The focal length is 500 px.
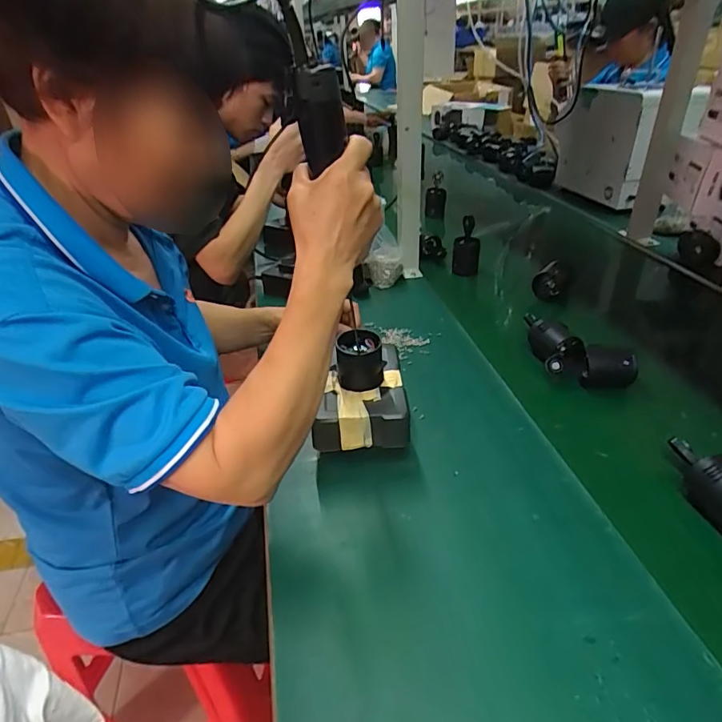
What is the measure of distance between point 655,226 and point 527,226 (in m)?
0.750

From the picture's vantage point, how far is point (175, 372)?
44.5 cm

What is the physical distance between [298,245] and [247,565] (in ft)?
1.471

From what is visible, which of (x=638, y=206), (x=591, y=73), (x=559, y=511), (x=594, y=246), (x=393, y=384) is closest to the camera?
(x=559, y=511)

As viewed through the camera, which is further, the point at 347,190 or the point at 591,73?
the point at 591,73

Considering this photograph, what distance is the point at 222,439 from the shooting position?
0.434 metres

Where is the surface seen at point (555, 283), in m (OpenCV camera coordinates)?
(0.371, -0.148, 0.950)

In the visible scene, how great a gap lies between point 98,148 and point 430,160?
234.4 centimetres

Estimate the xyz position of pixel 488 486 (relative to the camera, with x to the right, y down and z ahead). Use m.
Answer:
(0.143, 0.140, 0.557)

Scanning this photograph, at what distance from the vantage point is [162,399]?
427 mm

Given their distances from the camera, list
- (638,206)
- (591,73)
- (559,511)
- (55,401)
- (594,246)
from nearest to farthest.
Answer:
(55,401)
(559,511)
(638,206)
(594,246)
(591,73)

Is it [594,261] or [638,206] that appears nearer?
[638,206]

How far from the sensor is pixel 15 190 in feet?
1.510

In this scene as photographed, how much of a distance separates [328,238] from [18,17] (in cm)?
31.5

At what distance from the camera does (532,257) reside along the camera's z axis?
7.083 ft

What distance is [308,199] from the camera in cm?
43.6

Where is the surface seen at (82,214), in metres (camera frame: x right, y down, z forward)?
(-0.281, -0.147, 0.501)

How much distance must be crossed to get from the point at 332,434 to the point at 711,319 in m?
0.928

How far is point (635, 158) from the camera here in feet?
4.320

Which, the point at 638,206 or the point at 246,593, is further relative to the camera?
the point at 638,206

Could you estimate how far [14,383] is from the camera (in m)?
0.390

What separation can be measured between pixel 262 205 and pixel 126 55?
726 millimetres

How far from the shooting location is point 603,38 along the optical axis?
76.25 inches
